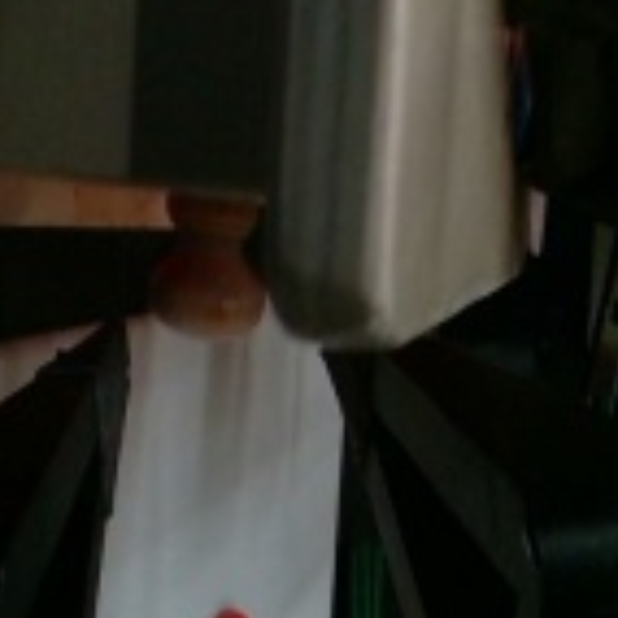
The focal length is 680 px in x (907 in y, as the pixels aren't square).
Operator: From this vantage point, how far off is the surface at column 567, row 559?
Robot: 78 millimeters
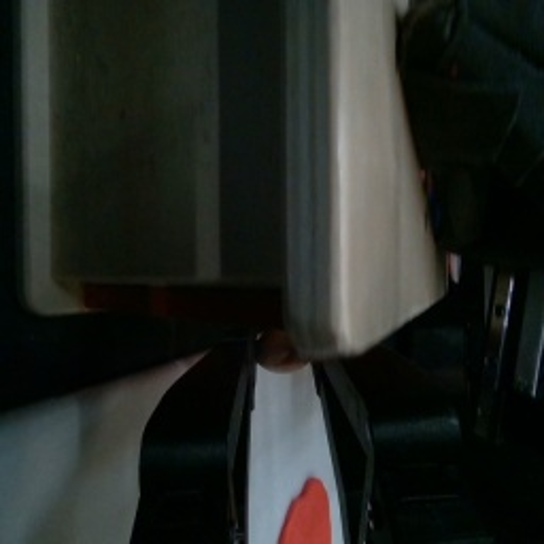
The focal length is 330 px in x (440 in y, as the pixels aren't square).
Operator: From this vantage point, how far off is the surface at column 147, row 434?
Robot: 72 millimeters
